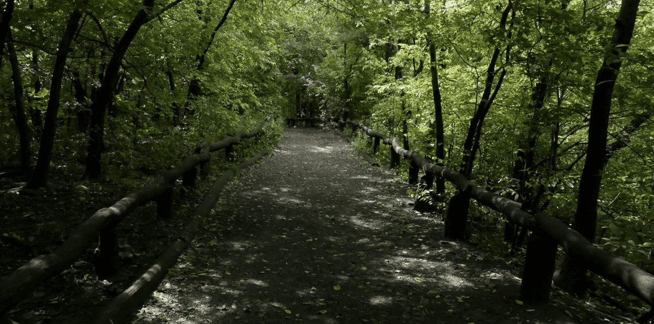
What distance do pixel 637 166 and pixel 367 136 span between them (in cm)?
1235

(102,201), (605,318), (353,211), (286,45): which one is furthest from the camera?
(286,45)

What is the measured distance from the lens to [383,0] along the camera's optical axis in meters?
7.98

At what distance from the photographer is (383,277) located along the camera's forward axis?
5.14 meters

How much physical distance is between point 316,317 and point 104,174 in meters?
5.56

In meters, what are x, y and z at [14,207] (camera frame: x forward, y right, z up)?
(5.52, -4.35, -0.63)

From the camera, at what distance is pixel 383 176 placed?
11648 mm

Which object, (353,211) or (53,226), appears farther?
(353,211)

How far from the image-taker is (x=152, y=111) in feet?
28.9

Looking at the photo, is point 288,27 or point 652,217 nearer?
point 652,217

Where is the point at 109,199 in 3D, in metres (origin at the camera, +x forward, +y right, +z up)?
(6.47, -3.55, -0.61)

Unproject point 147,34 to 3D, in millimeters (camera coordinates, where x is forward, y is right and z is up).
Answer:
(8133, -3689, 2615)

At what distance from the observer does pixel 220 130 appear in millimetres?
12227

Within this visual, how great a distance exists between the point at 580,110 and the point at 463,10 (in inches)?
134

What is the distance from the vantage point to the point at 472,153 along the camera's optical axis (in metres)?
6.36

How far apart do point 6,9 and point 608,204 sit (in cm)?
881

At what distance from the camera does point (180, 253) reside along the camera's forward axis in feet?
17.4

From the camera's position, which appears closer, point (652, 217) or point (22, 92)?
point (652, 217)

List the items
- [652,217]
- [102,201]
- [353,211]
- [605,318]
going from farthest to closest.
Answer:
[353,211], [102,201], [652,217], [605,318]

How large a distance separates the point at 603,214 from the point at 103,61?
10.9 m

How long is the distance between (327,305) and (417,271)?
1.54 metres

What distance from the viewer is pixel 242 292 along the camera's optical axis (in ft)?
14.9

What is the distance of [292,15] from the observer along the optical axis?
11.7 meters
